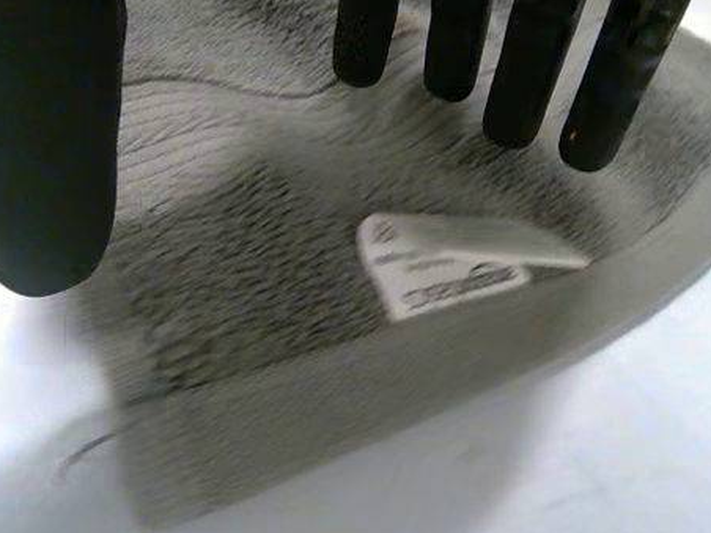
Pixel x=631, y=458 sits 13cm from the camera.
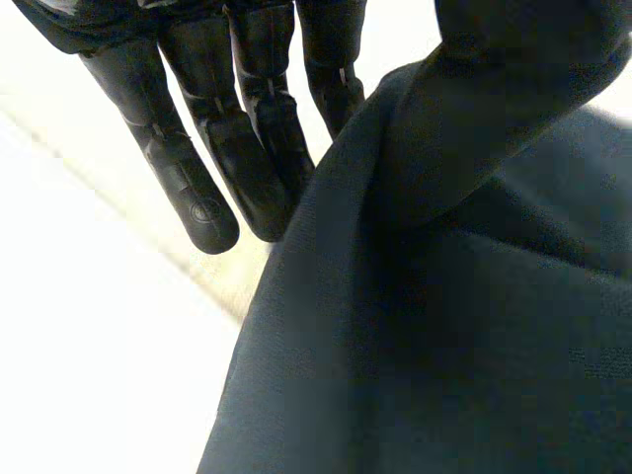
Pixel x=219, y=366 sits 44cm from the camera.
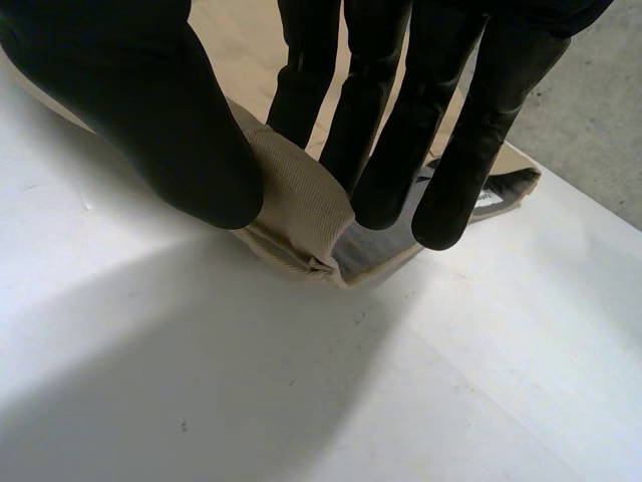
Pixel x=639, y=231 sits 55cm from the camera.
